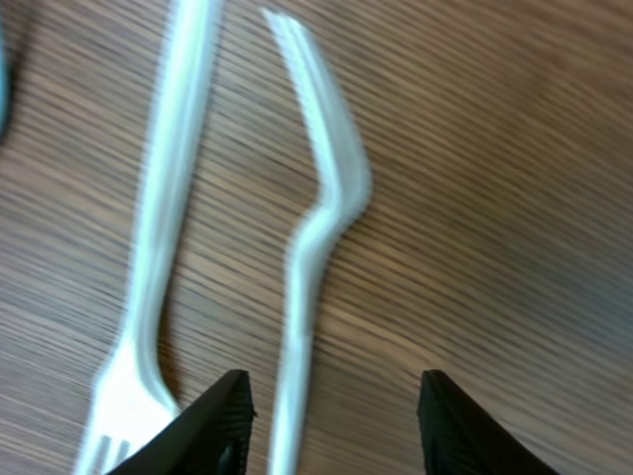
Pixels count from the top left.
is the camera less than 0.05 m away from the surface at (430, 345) No
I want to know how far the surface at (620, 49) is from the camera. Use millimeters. Around 102 mm
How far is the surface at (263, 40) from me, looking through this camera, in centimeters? Around 11.1 cm
